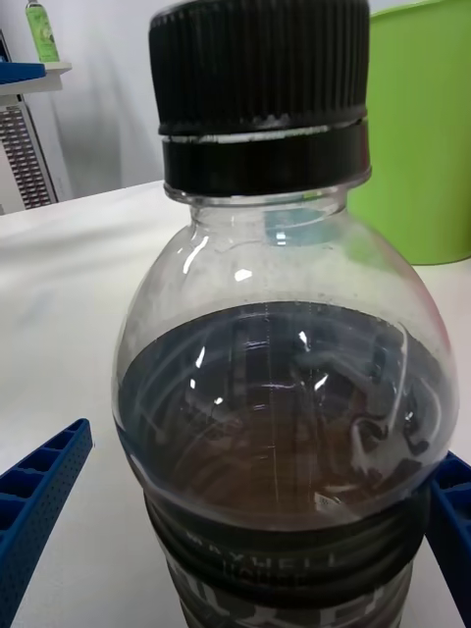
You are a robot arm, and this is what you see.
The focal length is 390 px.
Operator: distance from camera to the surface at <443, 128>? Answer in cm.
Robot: 32.9
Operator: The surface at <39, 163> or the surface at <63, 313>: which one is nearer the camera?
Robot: surface at <63, 313>
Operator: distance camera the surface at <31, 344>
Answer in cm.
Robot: 33.9
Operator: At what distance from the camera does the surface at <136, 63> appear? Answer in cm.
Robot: 111.0
